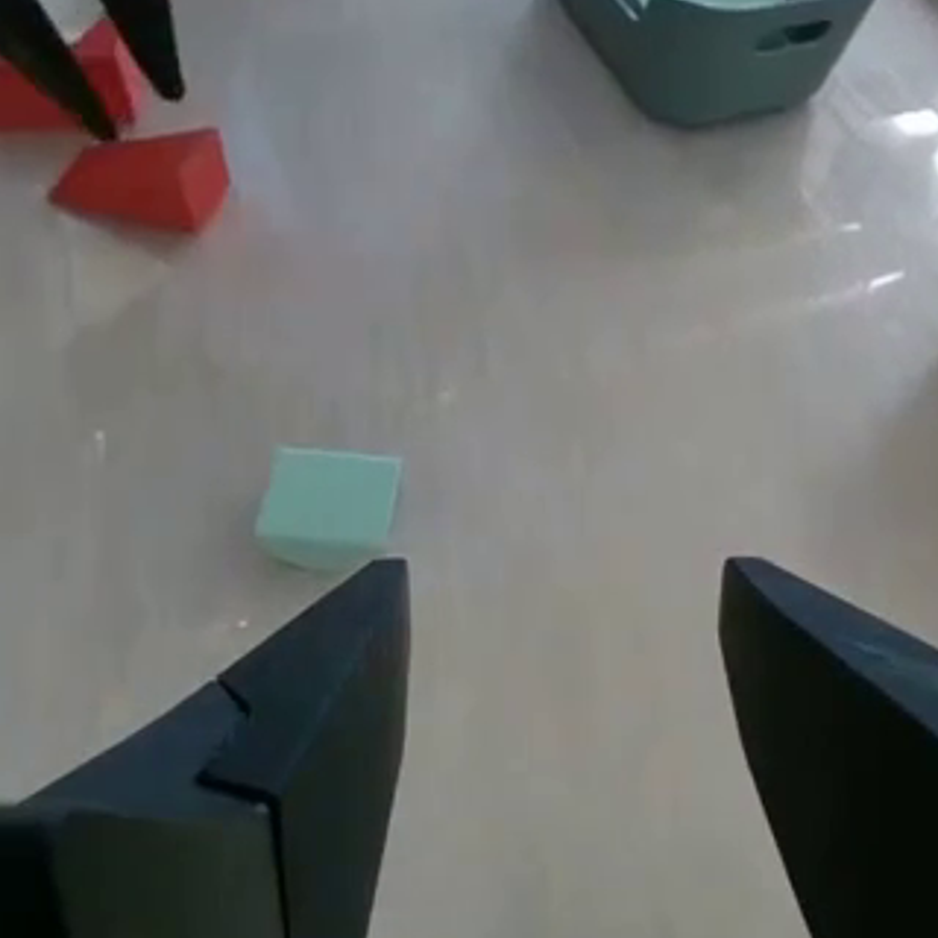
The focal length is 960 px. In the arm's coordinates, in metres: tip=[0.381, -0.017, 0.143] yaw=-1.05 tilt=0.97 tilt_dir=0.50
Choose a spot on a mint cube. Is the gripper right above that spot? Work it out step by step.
Mint cube: at (332, 505)
Where the gripper would land: (527, 879)
Offset right in the image ≈ -0.054 m
Offset up in the image ≈ 0.092 m
Image right, in the arm's axes = (cos(yaw), sin(yaw)) = (cos(-1.05), sin(-1.05)) = (0.498, -0.867)
Image up, in the arm's axes = (-sin(yaw), cos(yaw)) = (0.867, 0.498)
Move = offset right × image right + offset up × image up = -0.054 × (0.498, -0.867) + 0.092 × (0.867, 0.498) = (0.053, 0.093) m
Target = tip + move = (0.381, -0.017) + (0.053, 0.093) = (0.434, 0.076) m
Distance to move = √(0.053² + 0.093²) = 0.107 m
Lined up (within 0.02 m)? 0.107 ≥ 0.02, so no
